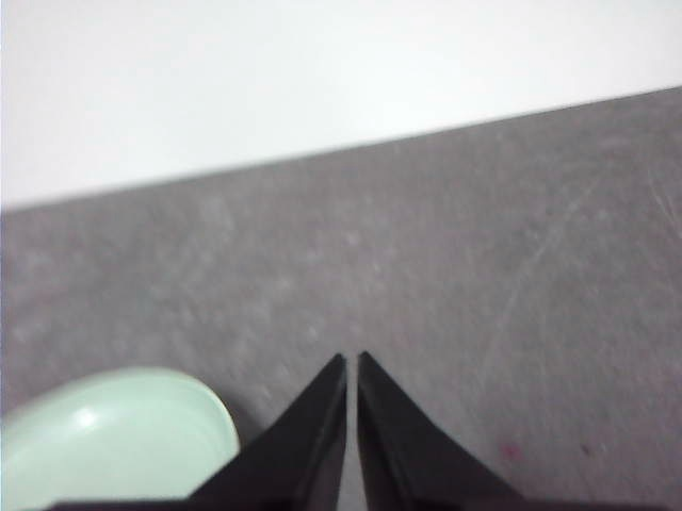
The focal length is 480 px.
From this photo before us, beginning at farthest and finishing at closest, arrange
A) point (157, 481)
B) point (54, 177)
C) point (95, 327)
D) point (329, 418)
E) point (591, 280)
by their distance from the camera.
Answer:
point (54, 177), point (95, 327), point (591, 280), point (157, 481), point (329, 418)

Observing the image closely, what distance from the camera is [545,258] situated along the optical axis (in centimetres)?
39.1

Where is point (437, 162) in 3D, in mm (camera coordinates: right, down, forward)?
(111, -116, 606)

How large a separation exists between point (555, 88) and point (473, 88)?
11.0 centimetres

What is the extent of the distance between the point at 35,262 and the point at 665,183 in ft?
2.27

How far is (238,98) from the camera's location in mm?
677

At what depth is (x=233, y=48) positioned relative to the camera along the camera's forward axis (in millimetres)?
639

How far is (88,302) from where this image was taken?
0.47m

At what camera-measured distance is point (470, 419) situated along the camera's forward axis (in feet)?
0.91

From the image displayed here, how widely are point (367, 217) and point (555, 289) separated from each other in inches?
8.52

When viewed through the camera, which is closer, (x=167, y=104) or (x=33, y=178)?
(x=167, y=104)

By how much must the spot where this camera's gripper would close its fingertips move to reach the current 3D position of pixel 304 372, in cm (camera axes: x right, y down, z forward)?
(-3.3, 5.3, 21.2)

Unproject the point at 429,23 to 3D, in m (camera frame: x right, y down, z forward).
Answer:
(0.103, -0.295, 0.616)

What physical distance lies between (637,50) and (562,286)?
44.8cm

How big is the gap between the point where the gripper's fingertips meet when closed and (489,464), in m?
0.17

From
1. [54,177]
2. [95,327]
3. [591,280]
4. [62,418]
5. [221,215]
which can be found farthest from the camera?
[54,177]

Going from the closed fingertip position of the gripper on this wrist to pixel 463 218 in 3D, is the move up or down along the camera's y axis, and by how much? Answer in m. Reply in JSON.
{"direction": "up", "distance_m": 0.064}

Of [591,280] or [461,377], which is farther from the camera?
[591,280]

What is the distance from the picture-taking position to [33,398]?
0.37 metres

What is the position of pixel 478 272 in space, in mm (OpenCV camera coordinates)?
(106, 15, 393)

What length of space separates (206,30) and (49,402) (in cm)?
49.6

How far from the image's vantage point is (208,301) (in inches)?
17.10

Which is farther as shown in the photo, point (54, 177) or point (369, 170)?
point (54, 177)

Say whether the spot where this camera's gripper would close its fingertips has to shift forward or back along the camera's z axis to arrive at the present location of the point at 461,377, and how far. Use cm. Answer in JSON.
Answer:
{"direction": "forward", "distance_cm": 18.0}

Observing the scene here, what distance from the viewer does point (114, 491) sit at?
0.28m

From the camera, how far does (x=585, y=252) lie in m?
0.39

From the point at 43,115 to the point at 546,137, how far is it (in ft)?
2.29
